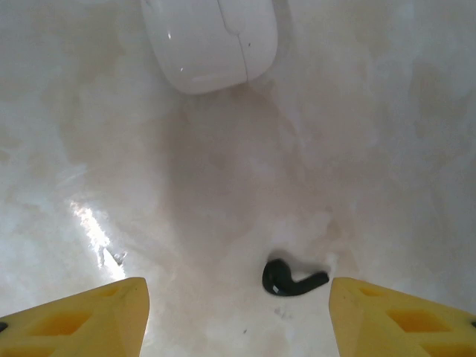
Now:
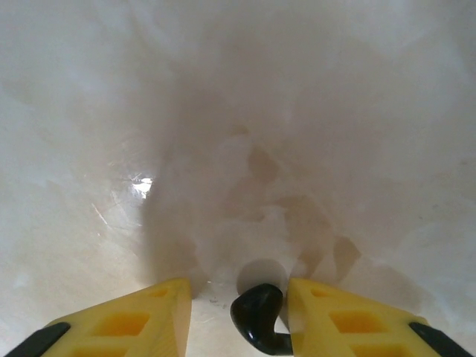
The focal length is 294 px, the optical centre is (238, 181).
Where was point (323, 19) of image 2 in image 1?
[380, 168]
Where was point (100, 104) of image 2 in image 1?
[261, 179]
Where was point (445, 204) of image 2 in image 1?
[415, 268]
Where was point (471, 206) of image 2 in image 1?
[427, 271]
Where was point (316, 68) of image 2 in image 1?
[372, 188]
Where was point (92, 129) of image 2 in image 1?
[250, 190]
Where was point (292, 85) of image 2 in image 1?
[359, 193]
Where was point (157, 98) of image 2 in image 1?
[292, 183]
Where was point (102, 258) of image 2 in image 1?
[217, 269]
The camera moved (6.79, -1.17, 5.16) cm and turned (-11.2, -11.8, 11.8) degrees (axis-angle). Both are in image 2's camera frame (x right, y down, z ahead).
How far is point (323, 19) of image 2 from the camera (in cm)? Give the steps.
Match in image 1: (380, 168)
Lens distortion: small
Without the rotation = (380, 168) rotated by (11.2, 11.8, -11.8) degrees = (459, 62)
Parallax in x = 459 - 323 = 136 px
Pixels from centre = 459 - 238 = 221 px
Depth = (focal length * move right - pixels from centre * move ahead) / parallax = (294 * 6.79 - 221 * 5.16) / 136 = (1996.26 - 1140.36) / 136 = 855.9 / 136 = 6.3 cm
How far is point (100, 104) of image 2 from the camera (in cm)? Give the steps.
Match in image 1: (261, 179)
Lens distortion: small
Without the rotation = (261, 179) rotated by (11.2, 11.8, -11.8) degrees = (318, 108)
Parallax in x = 318 - 100 = 218 px
Pixels from centre = 318 - 238 = 80 px
Depth = (focal length * move right - pixels from centre * move ahead) / parallax = (294 * 6.79 - 80 * 5.16) / 218 = (1996.26 - 412.8) / 218 = 1583.46 / 218 = 7.3 cm
